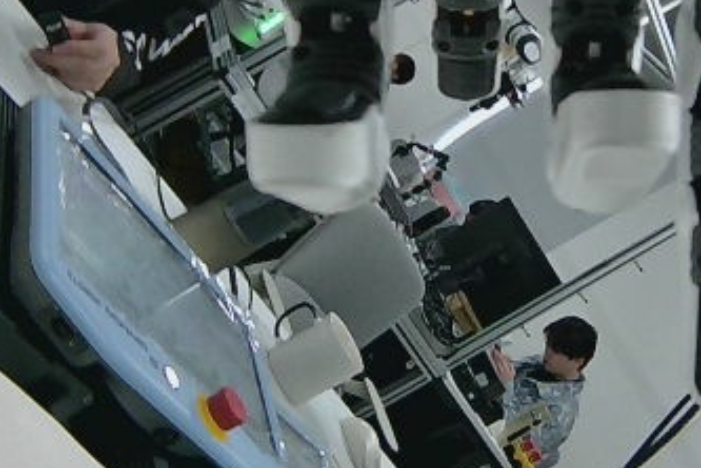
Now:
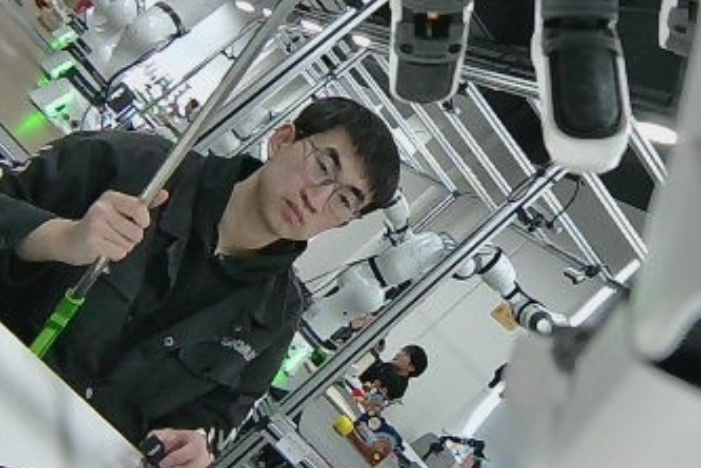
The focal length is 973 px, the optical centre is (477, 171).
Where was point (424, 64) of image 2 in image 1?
moved
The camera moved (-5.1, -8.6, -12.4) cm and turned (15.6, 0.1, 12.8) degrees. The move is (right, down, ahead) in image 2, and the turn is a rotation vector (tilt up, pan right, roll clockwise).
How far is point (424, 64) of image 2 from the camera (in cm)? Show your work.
Same point in image 1: it moved, so can't triangulate
Estimated depth ≈ 25.8 cm
